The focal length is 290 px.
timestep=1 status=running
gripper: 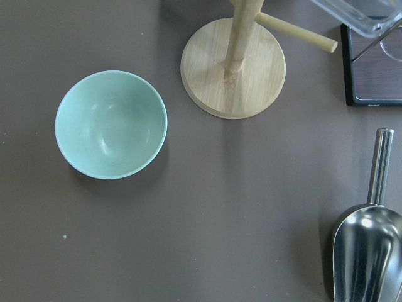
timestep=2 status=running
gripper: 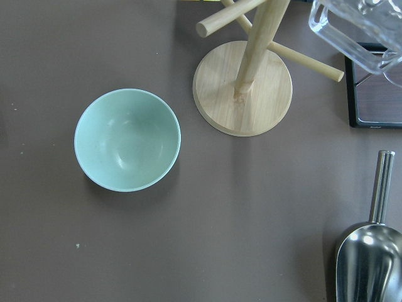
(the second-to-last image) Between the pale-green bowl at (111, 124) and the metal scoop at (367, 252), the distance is 37.0 centimetres.
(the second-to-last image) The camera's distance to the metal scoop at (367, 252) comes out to 36.4 centimetres.
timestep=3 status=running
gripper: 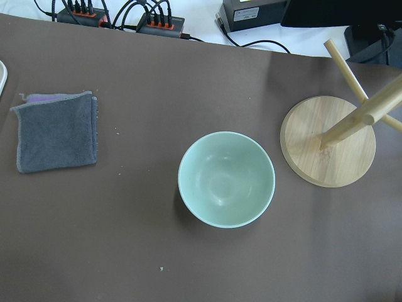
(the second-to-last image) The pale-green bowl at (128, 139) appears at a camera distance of 41.6 centimetres.
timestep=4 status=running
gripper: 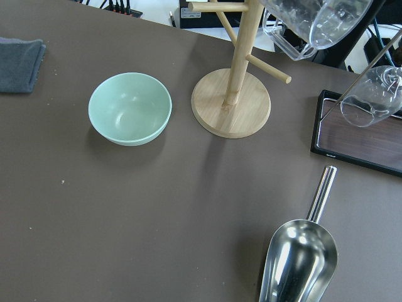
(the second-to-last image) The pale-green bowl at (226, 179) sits 44.8 centimetres from the camera.
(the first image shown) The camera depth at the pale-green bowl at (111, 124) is 39.5 centimetres.
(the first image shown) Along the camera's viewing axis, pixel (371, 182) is 35.7 centimetres out.
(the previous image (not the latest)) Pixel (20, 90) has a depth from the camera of 50.0 centimetres.
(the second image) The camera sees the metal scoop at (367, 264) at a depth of 37.9 centimetres.
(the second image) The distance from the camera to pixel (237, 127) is 42.3 centimetres.
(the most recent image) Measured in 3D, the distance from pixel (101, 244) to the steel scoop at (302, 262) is 29.9 centimetres.
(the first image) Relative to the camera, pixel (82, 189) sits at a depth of 39.3 centimetres.
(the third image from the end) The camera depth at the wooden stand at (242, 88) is 41.0 centimetres.
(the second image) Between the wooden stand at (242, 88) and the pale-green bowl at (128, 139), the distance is 17.8 centimetres.
